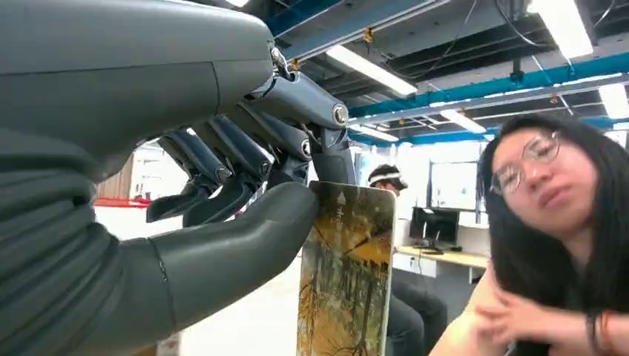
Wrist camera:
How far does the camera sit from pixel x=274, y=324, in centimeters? Estimated at 38.5 cm.
